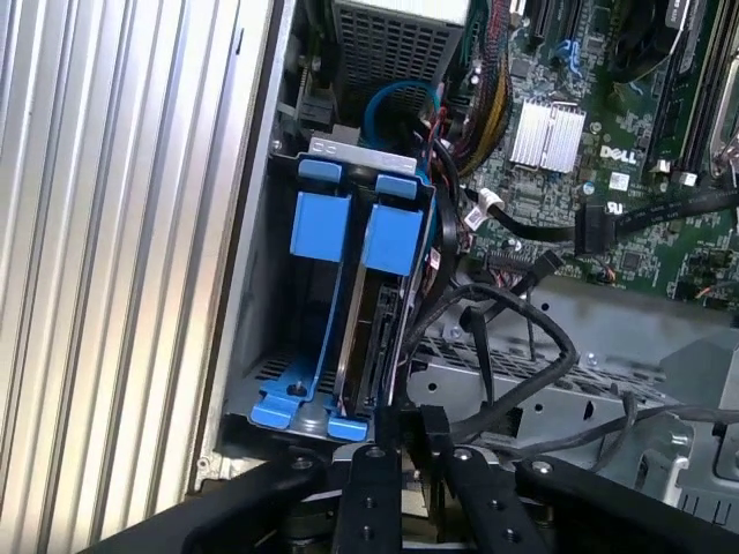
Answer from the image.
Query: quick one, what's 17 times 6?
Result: 102
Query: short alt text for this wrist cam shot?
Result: Gripper over an open Dell computer case
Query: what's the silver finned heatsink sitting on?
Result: the green circuit board
Query: Is the distance from the camera to the point at (x=680, y=118) smaller than the distance from the camera to the point located at (x=371, y=329)?
Result: No
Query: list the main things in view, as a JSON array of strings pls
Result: ["green circuit board", "silver heatsink", "blue plastic drive caddies", "black cables", "multicolored wire bundle", "perforated metal box", "ridged silver metal panel", "black gripper"]
